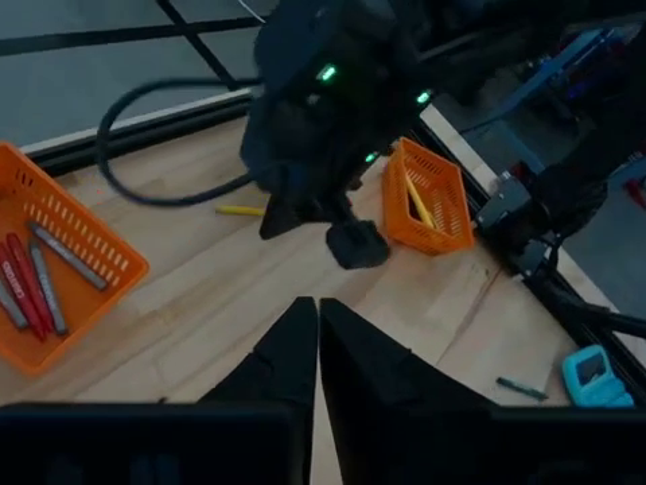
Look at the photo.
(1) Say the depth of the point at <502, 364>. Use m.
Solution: 0.589 m
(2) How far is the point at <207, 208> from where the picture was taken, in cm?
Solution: 45.8 cm
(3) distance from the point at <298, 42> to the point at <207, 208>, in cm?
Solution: 24.4 cm
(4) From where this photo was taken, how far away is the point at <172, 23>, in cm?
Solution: 192.2 cm
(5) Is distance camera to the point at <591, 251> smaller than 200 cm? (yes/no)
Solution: no
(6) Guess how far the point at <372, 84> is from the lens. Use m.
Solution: 0.280 m
